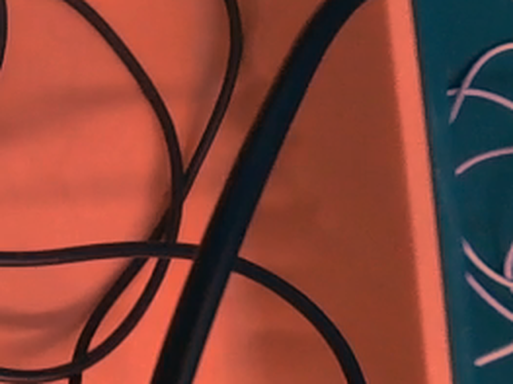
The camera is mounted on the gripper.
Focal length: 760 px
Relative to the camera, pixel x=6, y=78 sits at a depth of 18.0 centimeters.
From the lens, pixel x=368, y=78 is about 15.9 centimeters away.
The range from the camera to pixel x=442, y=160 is 15.5 centimeters.
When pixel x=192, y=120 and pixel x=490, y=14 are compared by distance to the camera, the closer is pixel x=192, y=120.
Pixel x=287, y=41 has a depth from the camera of 18.0 centimeters.
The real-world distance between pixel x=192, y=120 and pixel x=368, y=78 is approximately 5.6 centimeters.
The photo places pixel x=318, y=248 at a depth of 17.5 centimeters.
